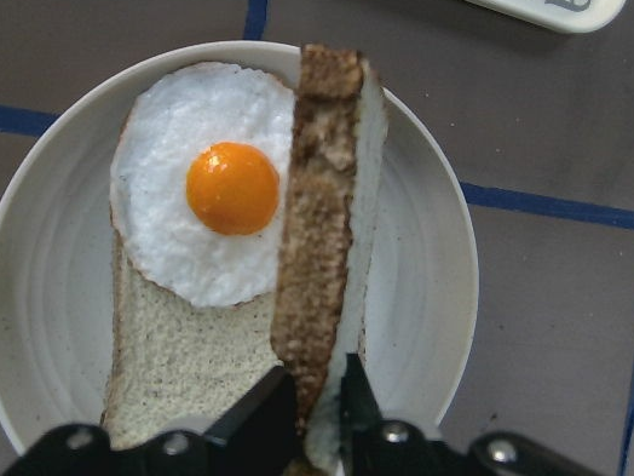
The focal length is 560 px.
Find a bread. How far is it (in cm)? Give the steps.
Location: (340, 115)
Edges: (303, 434), (348, 51)
Size in pixels = √((348 - 303)² + (434 - 51)²) = 386 px
Physical size ≈ 9.3 cm
Depth = focal length · physical size / size in pixels = 560 · 9.3 / 386 = 13.5 cm
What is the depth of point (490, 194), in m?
0.28
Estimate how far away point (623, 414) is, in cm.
30.5
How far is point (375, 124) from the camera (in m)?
0.14
